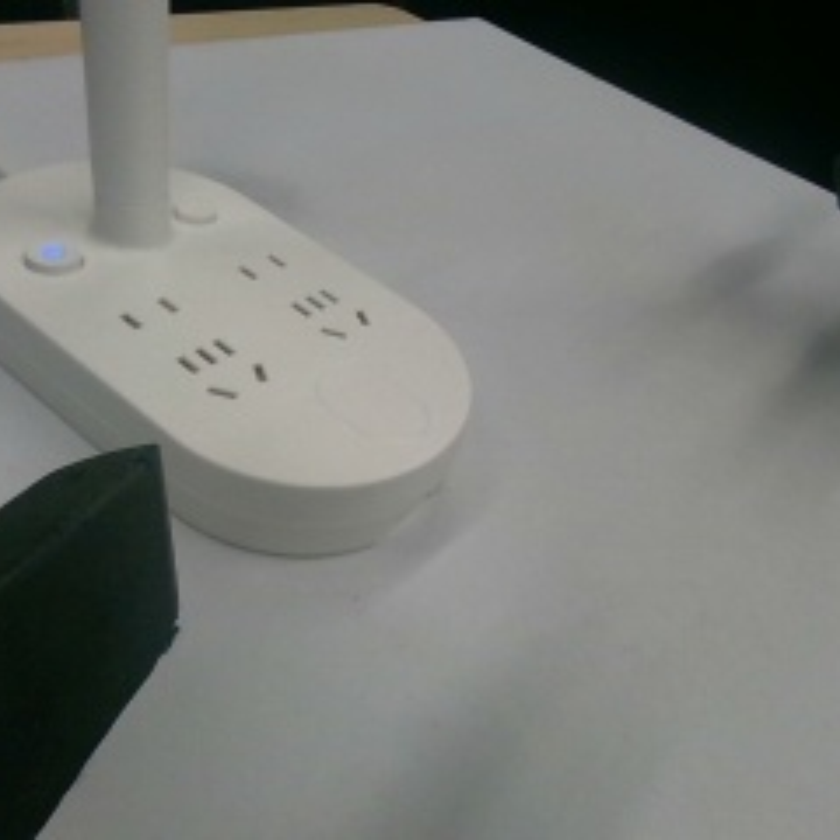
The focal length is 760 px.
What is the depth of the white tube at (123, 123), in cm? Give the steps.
Actual span ≈ 2.1 cm
Endpoints: (87, 124), (164, 123)
Span in the image = sqrt((164 - 87)^2 + (124 - 123)^2) = 77 px
Depth = focal length * actual span / span in the image = 760 * 2.1 / 77 = 20.7 cm
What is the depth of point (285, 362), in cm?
21.9
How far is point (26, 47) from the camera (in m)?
0.439
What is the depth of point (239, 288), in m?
0.239
